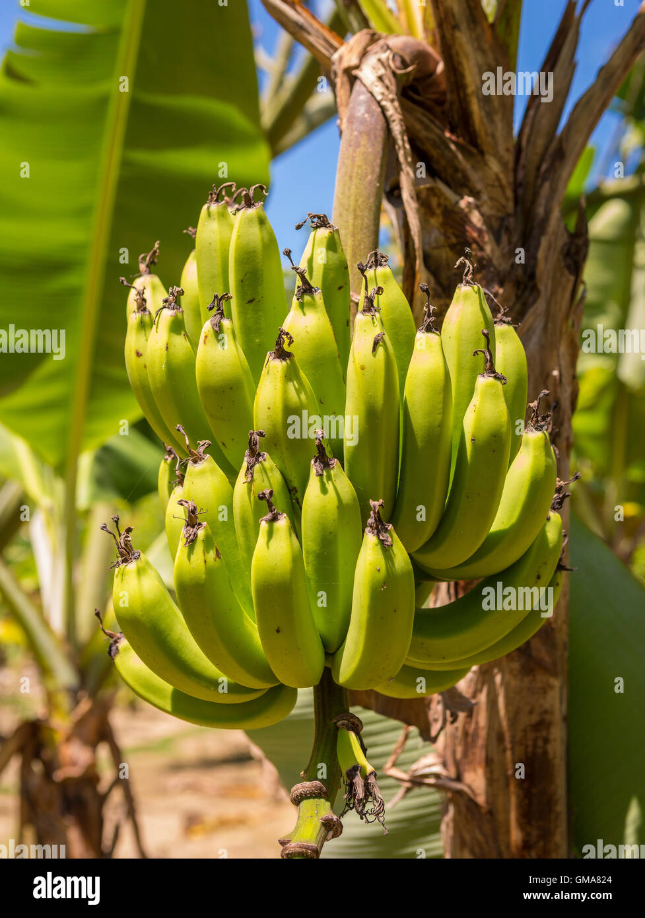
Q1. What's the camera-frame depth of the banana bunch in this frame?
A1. 27.5 inches.

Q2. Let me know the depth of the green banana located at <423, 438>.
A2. Looks like 28.8 inches.

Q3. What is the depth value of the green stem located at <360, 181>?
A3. 32.6 inches or so.

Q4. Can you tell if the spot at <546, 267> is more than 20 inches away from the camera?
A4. Yes.

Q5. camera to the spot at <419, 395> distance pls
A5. Maybe 28.7 inches.

